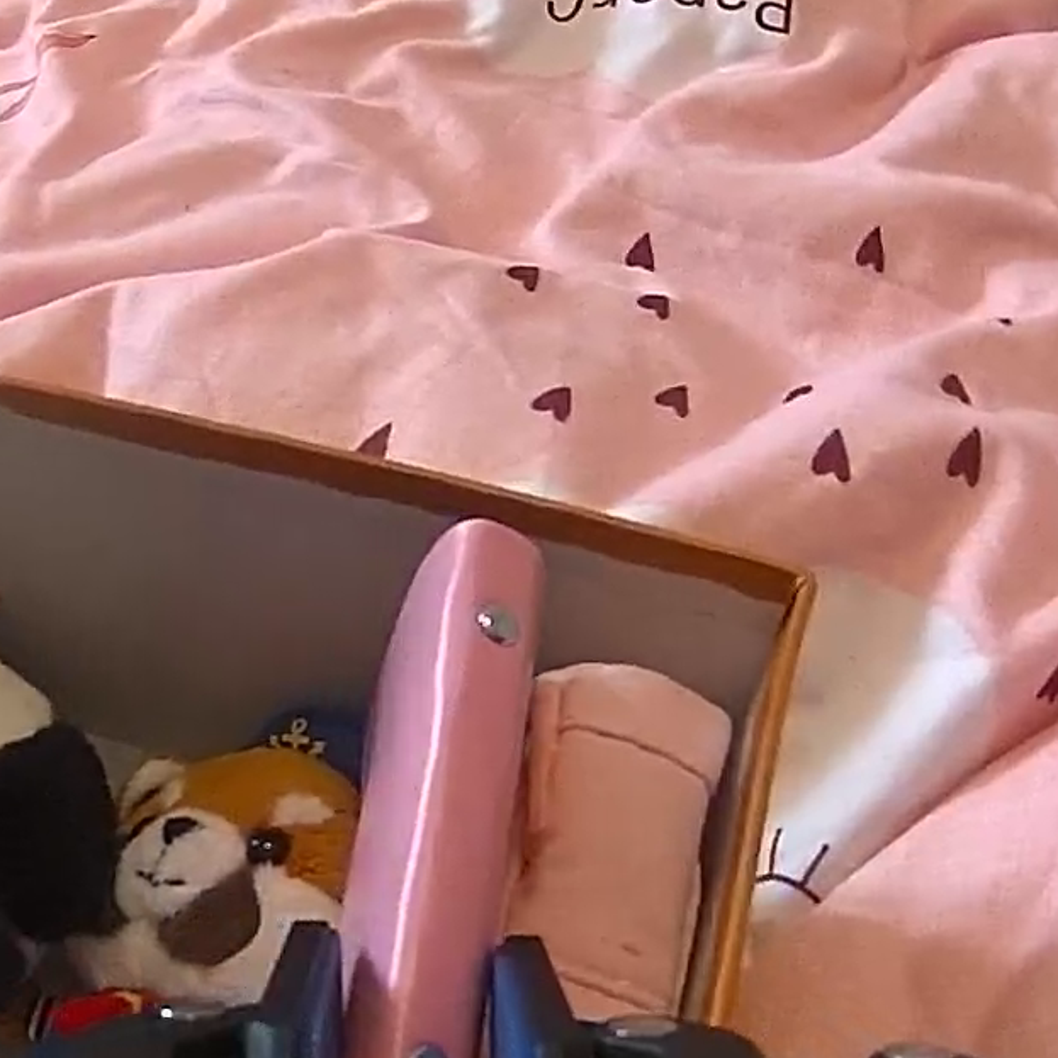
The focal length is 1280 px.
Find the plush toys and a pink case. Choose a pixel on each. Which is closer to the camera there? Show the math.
Plush toys: at (191, 863), depth: about 23.4 cm
Pink case: at (437, 812), depth: about 14.1 cm
Comparison: 14.1 < 23.4
Closer to the camera: pink case
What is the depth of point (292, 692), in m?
0.267
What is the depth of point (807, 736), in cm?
28.5
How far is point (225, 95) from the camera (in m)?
0.436
